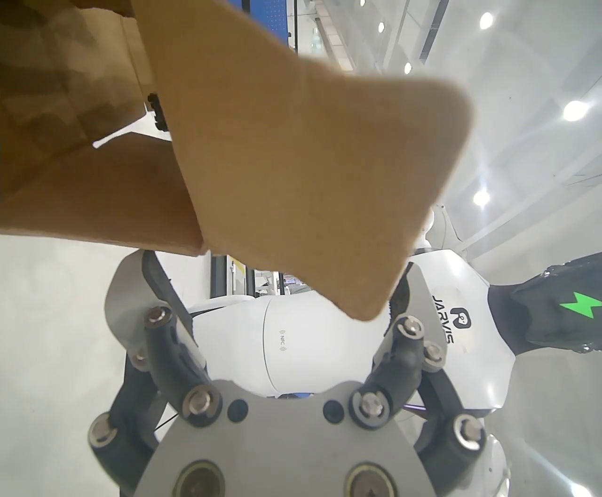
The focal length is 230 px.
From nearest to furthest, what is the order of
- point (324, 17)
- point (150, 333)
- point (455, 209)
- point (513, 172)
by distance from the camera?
1. point (150, 333)
2. point (513, 172)
3. point (455, 209)
4. point (324, 17)

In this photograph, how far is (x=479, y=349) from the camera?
0.323 m

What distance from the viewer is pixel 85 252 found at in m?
0.282

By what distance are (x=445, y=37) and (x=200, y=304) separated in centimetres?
567.4

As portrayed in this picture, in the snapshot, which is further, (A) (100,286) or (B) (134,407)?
(A) (100,286)

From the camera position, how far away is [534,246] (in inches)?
117.73

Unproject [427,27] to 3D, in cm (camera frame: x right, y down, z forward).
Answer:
(253.3, -407.3, 368.5)

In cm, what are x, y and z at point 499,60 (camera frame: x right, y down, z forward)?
(309.0, -279.1, 289.1)

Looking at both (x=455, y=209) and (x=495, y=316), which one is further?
(x=455, y=209)

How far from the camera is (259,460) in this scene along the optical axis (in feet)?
0.161

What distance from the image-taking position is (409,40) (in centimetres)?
414.0

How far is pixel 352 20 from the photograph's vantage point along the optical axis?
5376 millimetres

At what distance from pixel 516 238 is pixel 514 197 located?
0.625 meters

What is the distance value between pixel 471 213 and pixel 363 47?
15.852 feet

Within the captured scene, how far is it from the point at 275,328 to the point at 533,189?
4.484 m

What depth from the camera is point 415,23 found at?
3.890m

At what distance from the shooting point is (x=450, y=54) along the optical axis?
11.593 ft

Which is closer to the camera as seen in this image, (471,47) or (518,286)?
(518,286)

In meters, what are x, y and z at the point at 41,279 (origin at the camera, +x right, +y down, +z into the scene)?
(-0.260, 0.028, 0.219)

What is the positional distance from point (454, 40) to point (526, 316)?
5.315 meters

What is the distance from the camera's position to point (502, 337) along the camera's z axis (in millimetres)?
349

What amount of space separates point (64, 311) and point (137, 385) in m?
0.273

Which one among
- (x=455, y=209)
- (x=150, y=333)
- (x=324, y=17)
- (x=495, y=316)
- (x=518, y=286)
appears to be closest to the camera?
(x=150, y=333)
